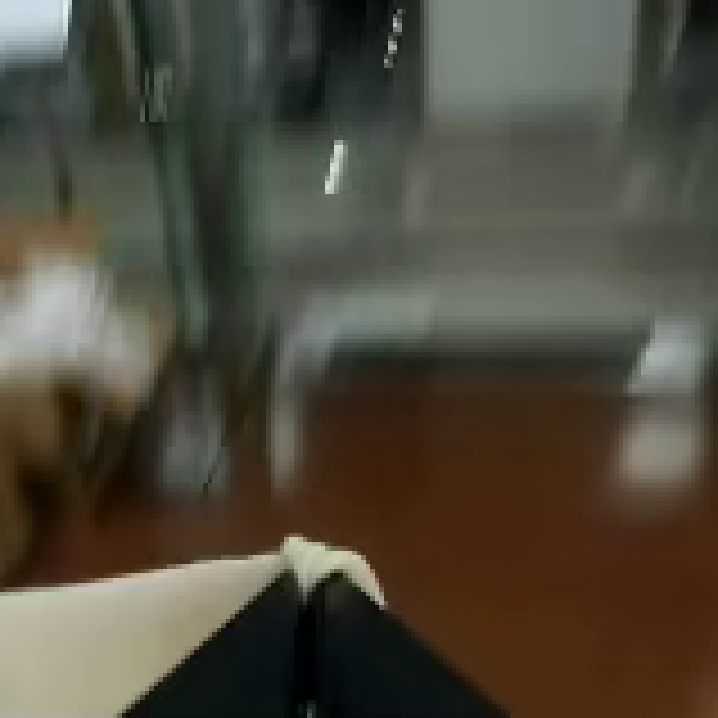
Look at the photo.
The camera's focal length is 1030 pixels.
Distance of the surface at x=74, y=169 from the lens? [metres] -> 1.80 m.
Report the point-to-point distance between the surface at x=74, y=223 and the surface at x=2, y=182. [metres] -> 0.14 m.
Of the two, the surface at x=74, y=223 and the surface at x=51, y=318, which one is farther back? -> The surface at x=74, y=223.
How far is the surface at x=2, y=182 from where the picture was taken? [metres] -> 1.81 m.
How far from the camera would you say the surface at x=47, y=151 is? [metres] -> 1.78 m.
